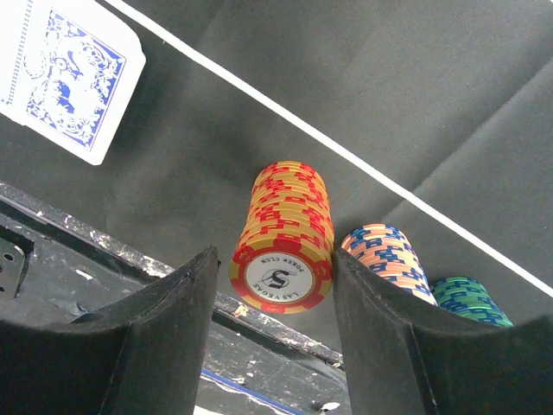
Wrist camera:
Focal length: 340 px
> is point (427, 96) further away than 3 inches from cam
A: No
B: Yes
B
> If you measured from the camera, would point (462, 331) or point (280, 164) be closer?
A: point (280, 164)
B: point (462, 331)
B
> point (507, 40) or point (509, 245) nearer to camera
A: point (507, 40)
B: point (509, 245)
A
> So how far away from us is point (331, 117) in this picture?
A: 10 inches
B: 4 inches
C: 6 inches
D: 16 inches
C
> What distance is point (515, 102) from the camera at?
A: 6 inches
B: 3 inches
A
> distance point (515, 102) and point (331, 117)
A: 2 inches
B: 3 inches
B
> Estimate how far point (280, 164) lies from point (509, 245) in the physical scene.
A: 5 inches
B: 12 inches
A
